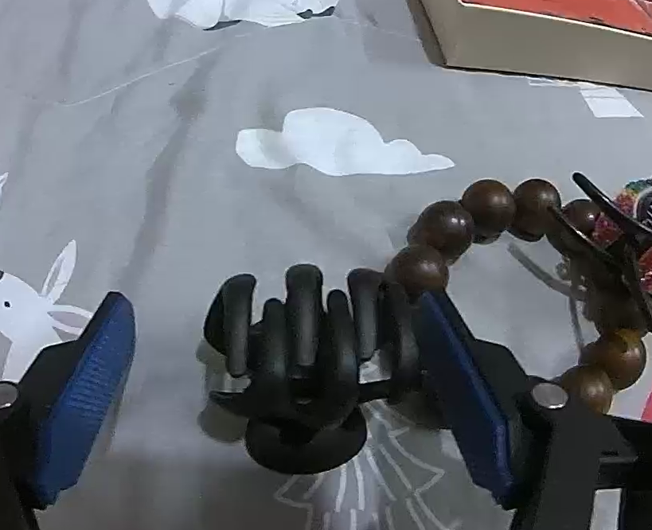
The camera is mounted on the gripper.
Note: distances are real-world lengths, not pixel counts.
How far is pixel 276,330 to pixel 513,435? 49 mm
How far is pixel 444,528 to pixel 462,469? 17 mm
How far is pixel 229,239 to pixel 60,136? 86 mm
